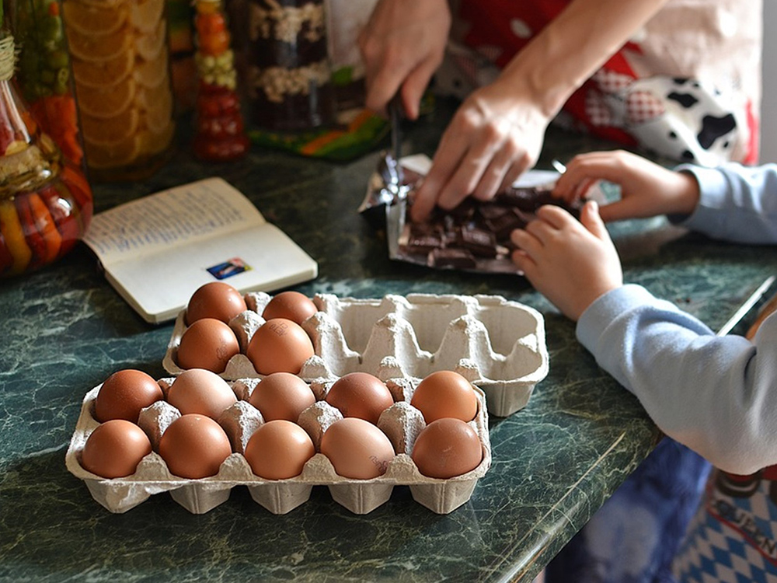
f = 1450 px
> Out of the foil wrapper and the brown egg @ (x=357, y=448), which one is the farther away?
the foil wrapper
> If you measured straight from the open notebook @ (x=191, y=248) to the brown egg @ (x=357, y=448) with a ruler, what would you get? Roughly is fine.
0.32 m
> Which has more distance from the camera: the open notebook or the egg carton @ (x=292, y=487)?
the open notebook
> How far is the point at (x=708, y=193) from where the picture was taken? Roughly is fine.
1.11 m
